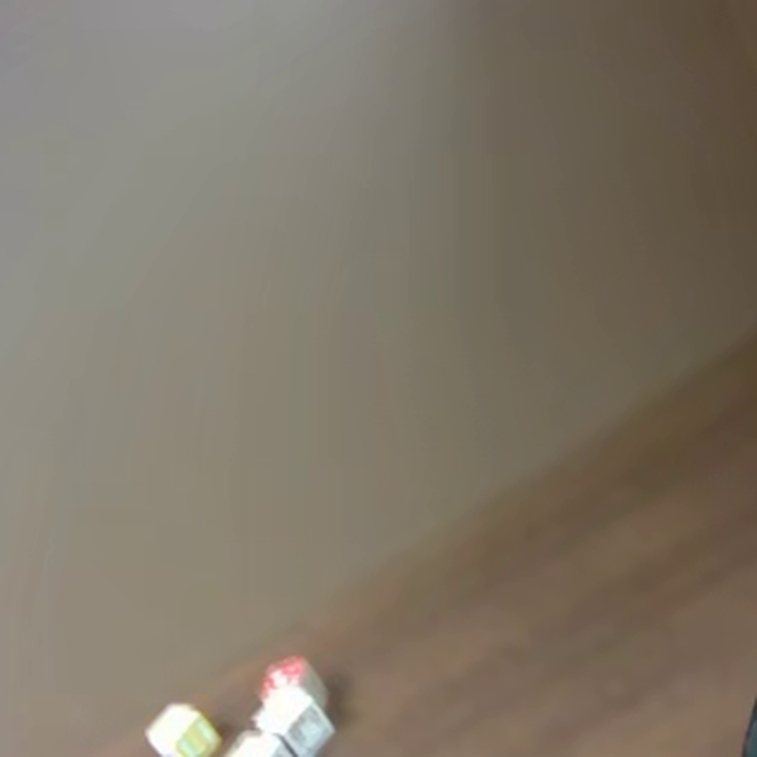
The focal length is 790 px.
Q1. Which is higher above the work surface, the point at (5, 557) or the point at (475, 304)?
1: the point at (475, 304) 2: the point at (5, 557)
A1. 2

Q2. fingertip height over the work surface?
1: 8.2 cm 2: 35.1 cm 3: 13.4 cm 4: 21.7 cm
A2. 4

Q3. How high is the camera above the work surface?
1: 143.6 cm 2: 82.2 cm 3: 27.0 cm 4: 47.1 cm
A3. 3

